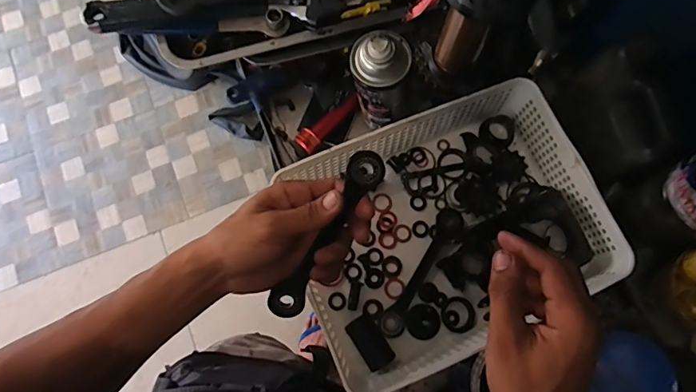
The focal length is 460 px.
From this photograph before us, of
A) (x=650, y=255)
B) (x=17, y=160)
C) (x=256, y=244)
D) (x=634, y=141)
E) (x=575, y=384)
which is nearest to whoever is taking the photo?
(x=575, y=384)

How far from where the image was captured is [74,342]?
0.382 metres

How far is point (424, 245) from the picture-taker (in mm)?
555

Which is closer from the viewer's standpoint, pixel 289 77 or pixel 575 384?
pixel 575 384

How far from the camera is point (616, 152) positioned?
47.0 centimetres

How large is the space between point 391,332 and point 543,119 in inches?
11.90

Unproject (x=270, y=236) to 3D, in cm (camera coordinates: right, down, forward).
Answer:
(-6.0, 3.1, 36.5)

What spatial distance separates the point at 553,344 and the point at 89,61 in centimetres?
177.3

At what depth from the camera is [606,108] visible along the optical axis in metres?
0.469

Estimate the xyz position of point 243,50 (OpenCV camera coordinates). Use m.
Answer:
(-0.125, -0.174, 0.549)

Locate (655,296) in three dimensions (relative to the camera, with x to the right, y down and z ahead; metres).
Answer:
(0.373, 0.121, 0.553)

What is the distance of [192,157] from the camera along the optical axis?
5.073 feet

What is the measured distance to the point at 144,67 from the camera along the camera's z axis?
161.5 centimetres

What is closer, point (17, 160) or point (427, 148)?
point (427, 148)

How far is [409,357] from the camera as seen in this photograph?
20.44 inches

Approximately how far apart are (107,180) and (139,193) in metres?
0.128

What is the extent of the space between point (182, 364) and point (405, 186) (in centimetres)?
34.9

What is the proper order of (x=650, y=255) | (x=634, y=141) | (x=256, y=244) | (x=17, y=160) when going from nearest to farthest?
(x=256, y=244) < (x=634, y=141) < (x=650, y=255) < (x=17, y=160)

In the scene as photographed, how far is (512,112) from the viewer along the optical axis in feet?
1.890

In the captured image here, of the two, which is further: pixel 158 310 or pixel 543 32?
pixel 543 32

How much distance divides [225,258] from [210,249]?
15 mm

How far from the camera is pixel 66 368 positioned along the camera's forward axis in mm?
382

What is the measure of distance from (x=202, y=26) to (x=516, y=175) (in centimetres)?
42.5
